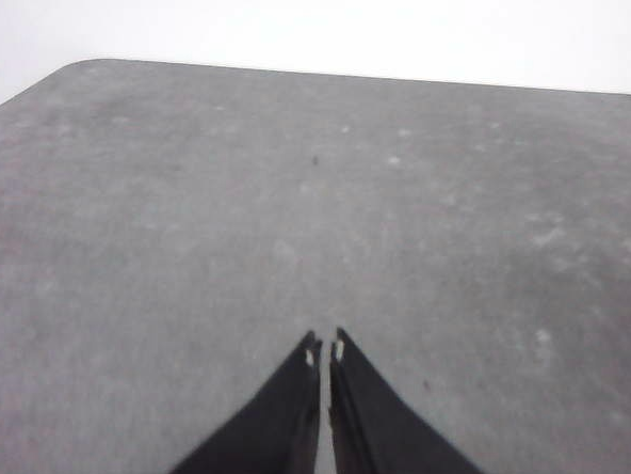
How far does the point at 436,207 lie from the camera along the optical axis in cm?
40.2

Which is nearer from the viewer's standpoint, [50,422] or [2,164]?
[50,422]

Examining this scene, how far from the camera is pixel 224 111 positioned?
0.557 metres

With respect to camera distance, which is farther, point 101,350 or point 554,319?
point 554,319

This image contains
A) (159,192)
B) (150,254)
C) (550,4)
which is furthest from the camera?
(550,4)

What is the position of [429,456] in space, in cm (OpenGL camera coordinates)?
(1.7, -3.3, -7.3)

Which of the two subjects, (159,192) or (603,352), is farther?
(159,192)

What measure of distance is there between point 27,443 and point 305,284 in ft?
0.541

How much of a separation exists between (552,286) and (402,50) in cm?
45.6

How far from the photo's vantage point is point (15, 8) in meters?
0.663

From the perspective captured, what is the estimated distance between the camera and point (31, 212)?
363 millimetres

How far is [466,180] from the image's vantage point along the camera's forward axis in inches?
17.48

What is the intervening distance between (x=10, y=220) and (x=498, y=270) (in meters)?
0.348

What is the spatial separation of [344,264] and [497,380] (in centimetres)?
12.1

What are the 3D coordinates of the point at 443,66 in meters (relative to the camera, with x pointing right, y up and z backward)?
(0.182, 0.241, -0.682)

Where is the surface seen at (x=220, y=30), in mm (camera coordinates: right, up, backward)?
(-131, 284, -668)

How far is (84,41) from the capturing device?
2.250 ft

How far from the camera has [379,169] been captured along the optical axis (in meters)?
0.457

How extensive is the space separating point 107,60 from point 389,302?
0.599 metres

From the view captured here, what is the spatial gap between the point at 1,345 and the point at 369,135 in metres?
0.385

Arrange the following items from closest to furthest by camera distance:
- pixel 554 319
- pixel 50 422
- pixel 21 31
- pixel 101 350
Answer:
pixel 50 422, pixel 101 350, pixel 554 319, pixel 21 31

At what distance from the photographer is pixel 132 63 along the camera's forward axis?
0.688 metres

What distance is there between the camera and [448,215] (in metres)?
0.393
